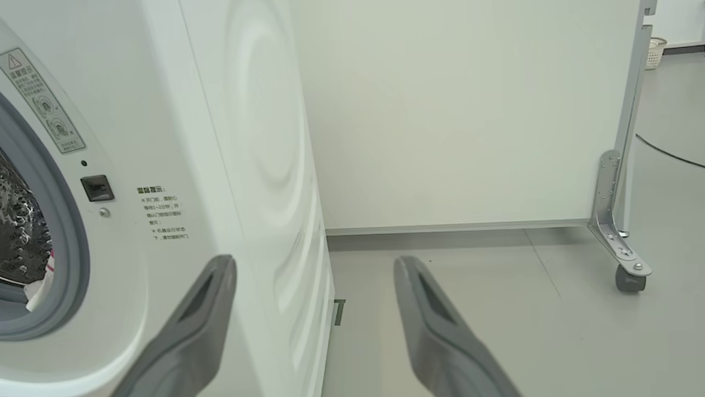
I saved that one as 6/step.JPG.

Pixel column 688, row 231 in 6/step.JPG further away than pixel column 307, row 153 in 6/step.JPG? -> Yes
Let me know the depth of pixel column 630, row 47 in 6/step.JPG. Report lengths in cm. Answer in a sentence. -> From the look of it, pixel column 630, row 47 in 6/step.JPG is 79.9 cm from the camera.
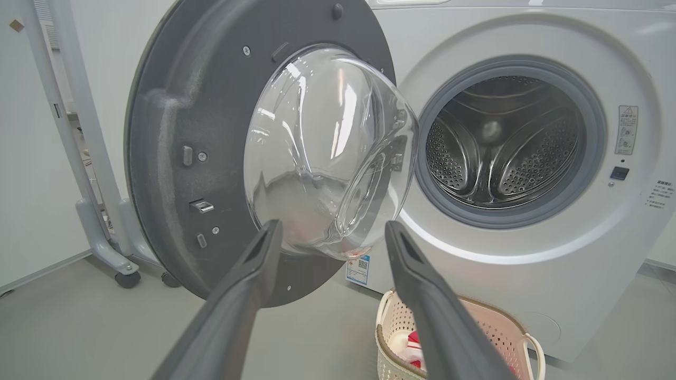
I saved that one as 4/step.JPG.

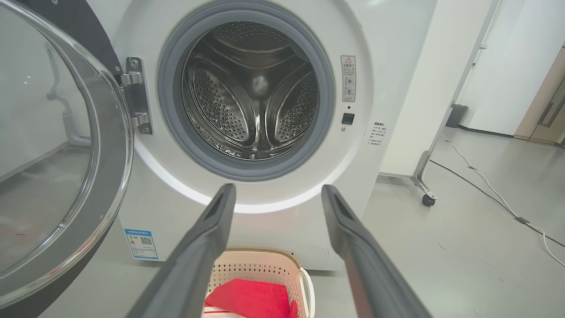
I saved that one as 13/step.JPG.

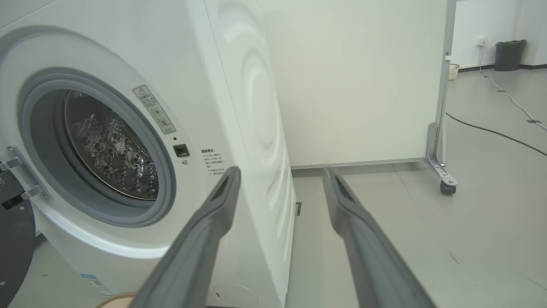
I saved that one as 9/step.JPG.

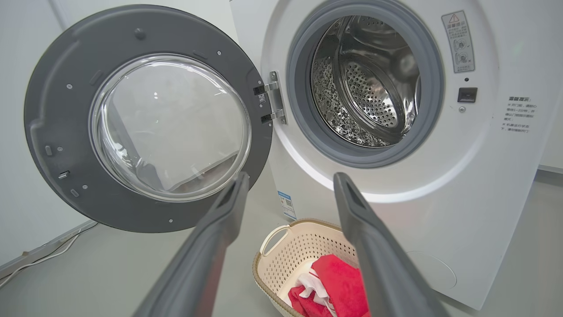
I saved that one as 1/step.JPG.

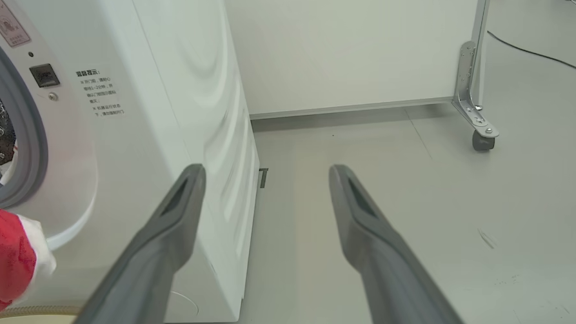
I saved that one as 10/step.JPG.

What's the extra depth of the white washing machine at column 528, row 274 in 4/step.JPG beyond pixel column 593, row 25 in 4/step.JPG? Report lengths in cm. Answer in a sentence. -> The white washing machine at column 528, row 274 in 4/step.JPG is more remote from the camera than pixel column 593, row 25 in 4/step.JPG by 18.7 cm.
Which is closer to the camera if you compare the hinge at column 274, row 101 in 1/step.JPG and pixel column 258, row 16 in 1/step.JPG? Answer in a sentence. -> Comparing how far the hinge at column 274, row 101 in 1/step.JPG and pixel column 258, row 16 in 1/step.JPG are from the camera, the nearer is pixel column 258, row 16 in 1/step.JPG.
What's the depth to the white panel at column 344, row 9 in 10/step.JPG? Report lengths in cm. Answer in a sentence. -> The white panel at column 344, row 9 in 10/step.JPG has a depth from the camera of 79.9 cm.
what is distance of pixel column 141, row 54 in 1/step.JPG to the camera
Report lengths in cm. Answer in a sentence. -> Along the camera's viewing axis, pixel column 141, row 54 in 1/step.JPG is 37.0 cm out.
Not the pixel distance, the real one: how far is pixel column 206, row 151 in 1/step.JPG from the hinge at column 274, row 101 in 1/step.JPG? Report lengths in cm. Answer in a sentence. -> The direct distance between pixel column 206, row 151 in 1/step.JPG and the hinge at column 274, row 101 in 1/step.JPG works out to 23.0 cm.
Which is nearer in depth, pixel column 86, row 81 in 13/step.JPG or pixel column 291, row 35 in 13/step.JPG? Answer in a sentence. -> Of pixel column 291, row 35 in 13/step.JPG and pixel column 86, row 81 in 13/step.JPG, the one nearer the lens is pixel column 86, row 81 in 13/step.JPG.
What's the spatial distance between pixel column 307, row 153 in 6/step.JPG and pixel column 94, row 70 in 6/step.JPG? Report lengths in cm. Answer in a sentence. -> As the crow flies, pixel column 307, row 153 in 6/step.JPG to pixel column 94, row 70 in 6/step.JPG is 43.2 cm.
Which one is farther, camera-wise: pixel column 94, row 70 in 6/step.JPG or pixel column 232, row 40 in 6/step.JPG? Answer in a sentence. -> Of pixel column 94, row 70 in 6/step.JPG and pixel column 232, row 40 in 6/step.JPG, the one sitting further away is pixel column 232, row 40 in 6/step.JPG.
